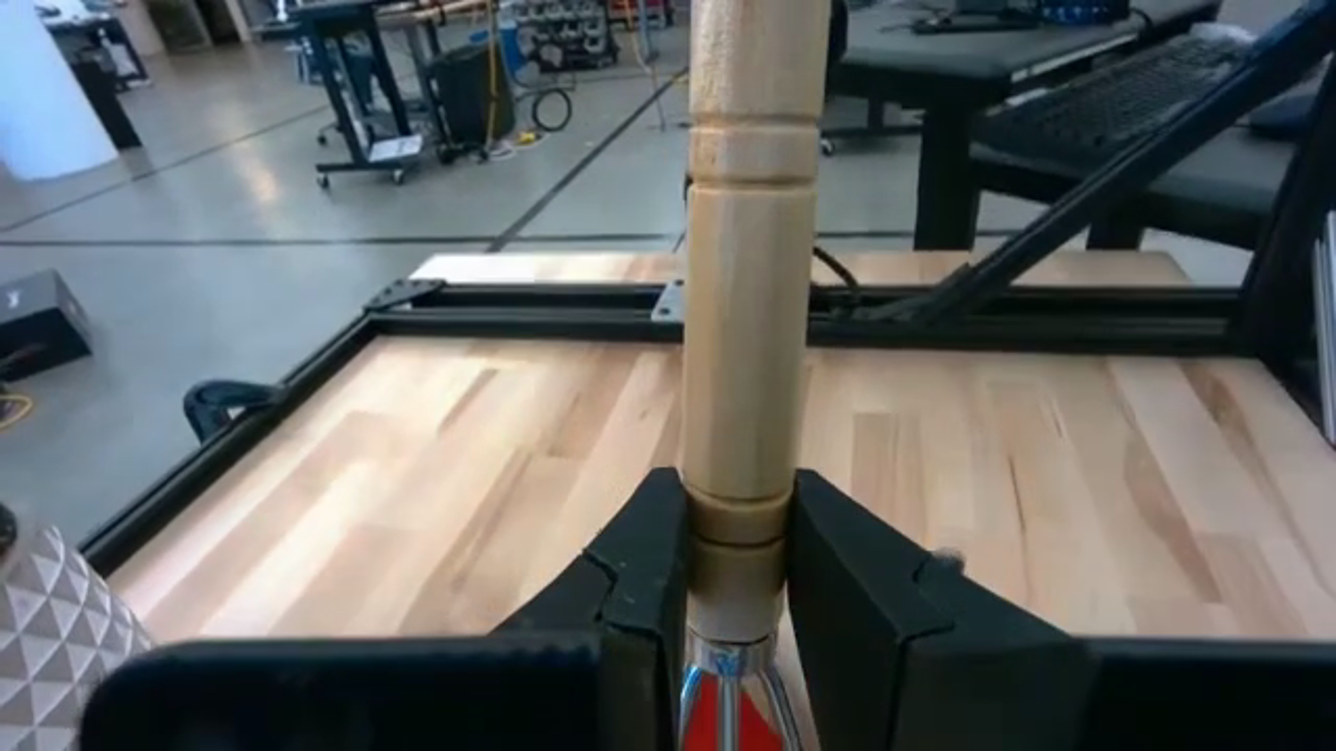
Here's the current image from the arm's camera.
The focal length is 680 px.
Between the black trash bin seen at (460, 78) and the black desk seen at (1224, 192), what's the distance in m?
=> 4.980 meters
